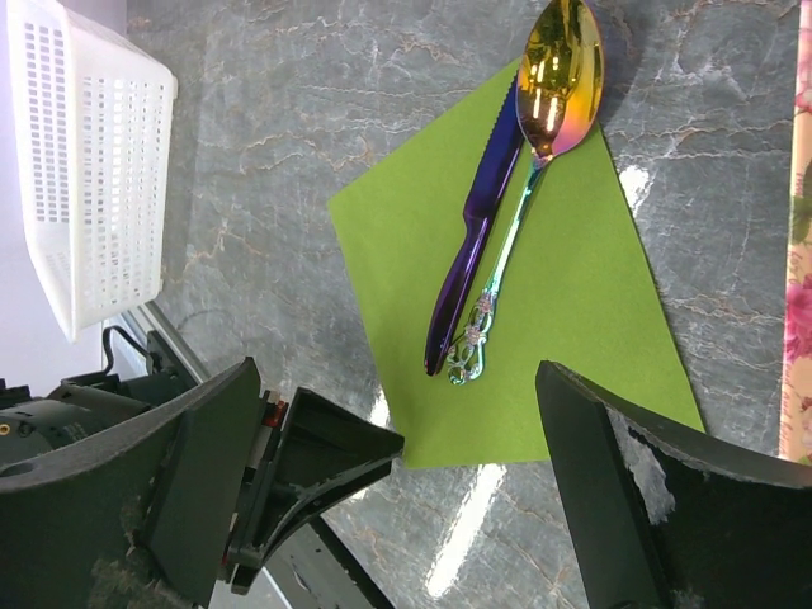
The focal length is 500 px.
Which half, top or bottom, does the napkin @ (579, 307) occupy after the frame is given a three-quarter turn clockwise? top
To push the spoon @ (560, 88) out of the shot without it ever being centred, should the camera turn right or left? left
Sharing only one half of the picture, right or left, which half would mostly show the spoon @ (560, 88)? right
